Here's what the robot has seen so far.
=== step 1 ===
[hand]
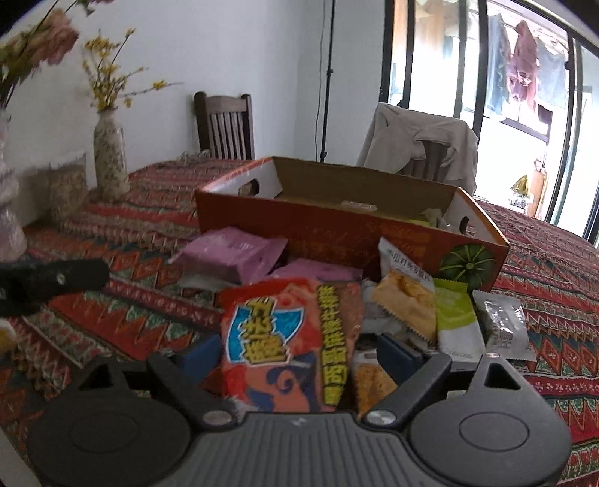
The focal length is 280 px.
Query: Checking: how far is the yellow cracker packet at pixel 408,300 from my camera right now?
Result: Measured from the camera, the yellow cracker packet at pixel 408,300 is 7.4 in away.
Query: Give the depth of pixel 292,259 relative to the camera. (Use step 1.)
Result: From the look of it, pixel 292,259 is 11.2 in from the camera.
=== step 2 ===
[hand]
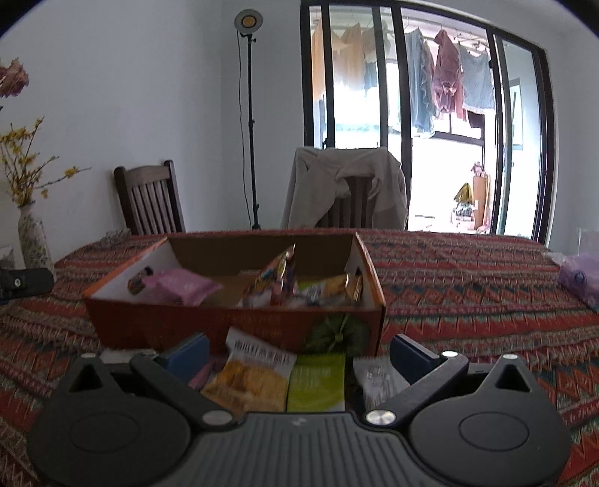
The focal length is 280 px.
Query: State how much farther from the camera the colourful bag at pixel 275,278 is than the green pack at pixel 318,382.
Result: The camera's distance to the colourful bag at pixel 275,278 is greater than its distance to the green pack at pixel 318,382 by 3.4 in.
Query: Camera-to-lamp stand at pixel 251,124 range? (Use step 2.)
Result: The z-distance from the camera to the lamp stand at pixel 251,124 is 61.7 in.
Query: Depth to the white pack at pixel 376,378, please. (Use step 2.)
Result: From the look of it, the white pack at pixel 376,378 is 8.6 in from the camera.
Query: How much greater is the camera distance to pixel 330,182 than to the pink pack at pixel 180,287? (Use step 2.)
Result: How much farther pixel 330,182 is than the pink pack at pixel 180,287 from the camera: 33.2 in.
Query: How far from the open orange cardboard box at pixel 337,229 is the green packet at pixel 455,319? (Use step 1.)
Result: A straight line from the green packet at pixel 455,319 to the open orange cardboard box at pixel 337,229 would be 5.2 in long.
